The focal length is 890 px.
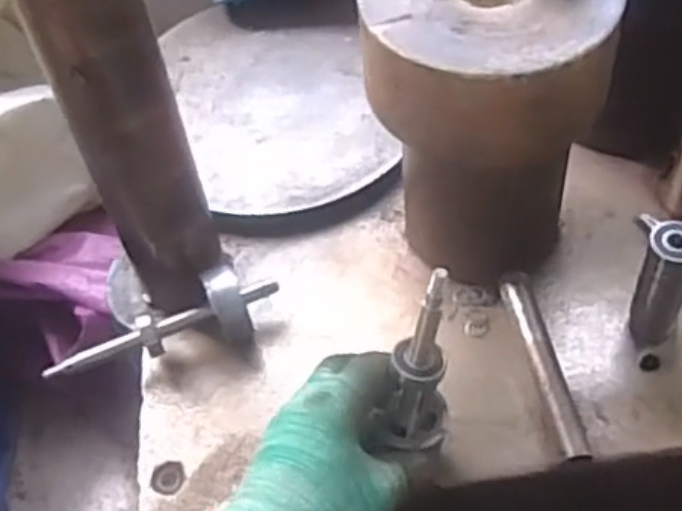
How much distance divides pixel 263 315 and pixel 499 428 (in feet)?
0.602

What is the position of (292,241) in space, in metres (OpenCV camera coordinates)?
(-0.037, -0.011, 0.678)

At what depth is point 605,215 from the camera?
0.662 metres

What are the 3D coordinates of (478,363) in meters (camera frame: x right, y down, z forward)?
(0.094, 0.073, 0.603)

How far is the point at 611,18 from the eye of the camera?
47.2cm

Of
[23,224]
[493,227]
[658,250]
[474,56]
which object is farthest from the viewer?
[23,224]

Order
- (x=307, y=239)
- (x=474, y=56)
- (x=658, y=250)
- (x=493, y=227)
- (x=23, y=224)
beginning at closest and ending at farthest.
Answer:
(x=474, y=56) → (x=658, y=250) → (x=493, y=227) → (x=307, y=239) → (x=23, y=224)

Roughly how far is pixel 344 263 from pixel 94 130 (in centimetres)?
22.5

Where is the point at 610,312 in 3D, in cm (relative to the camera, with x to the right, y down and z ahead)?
(18.6, 3.9, 61.1)

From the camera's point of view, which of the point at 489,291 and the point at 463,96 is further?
the point at 489,291

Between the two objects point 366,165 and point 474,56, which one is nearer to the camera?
point 474,56

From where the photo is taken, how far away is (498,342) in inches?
23.87

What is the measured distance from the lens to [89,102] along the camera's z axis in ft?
1.577

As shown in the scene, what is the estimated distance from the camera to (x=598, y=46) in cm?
46.4

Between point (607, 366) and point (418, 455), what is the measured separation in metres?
0.161

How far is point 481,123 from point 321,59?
0.308 meters

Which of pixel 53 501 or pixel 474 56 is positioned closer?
pixel 474 56

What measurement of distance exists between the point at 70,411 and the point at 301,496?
753 millimetres

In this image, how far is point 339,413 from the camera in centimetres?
47.0

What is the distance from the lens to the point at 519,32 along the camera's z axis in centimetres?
47.0

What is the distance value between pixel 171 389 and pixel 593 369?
284 millimetres

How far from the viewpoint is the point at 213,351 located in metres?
0.623

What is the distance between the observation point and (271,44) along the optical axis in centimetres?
78.1
